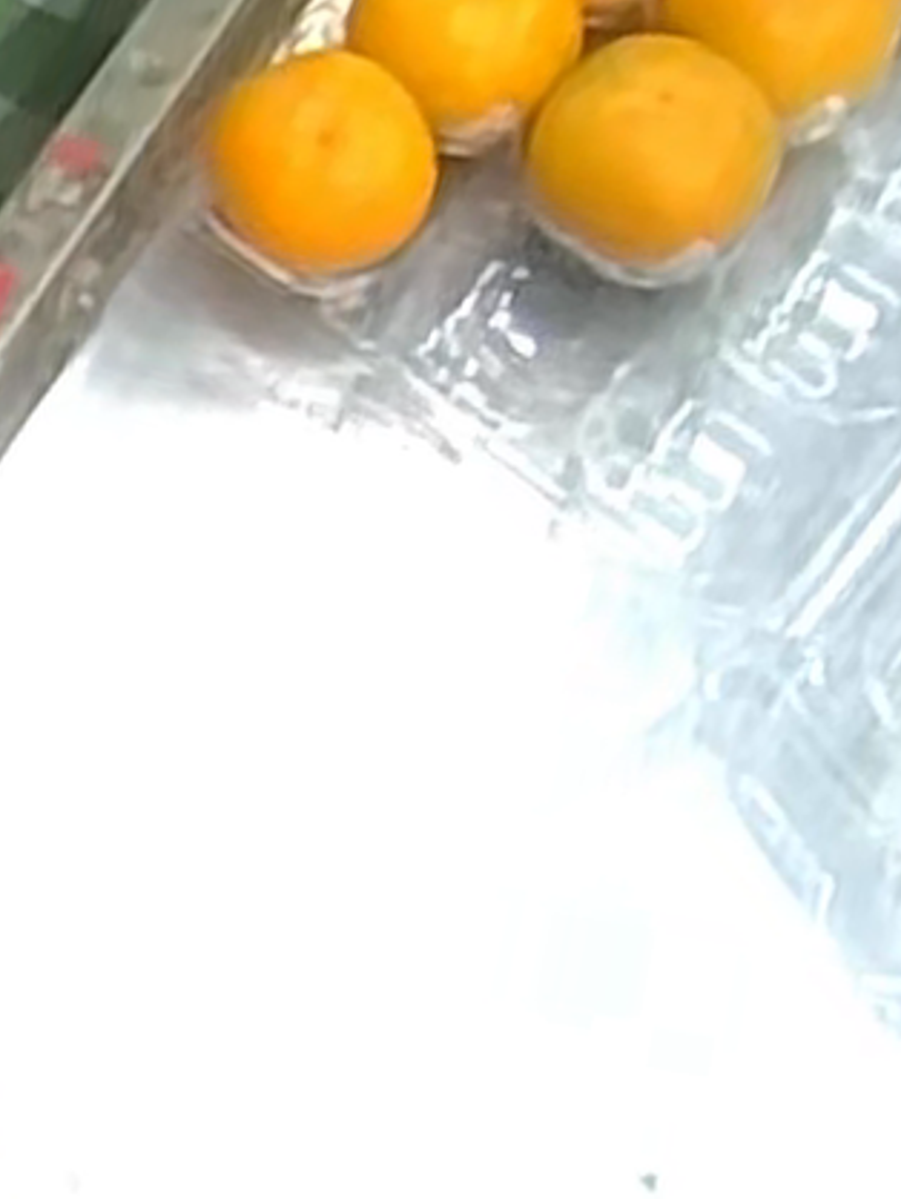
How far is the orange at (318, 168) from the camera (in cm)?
49.1
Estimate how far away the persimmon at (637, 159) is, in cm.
49.1
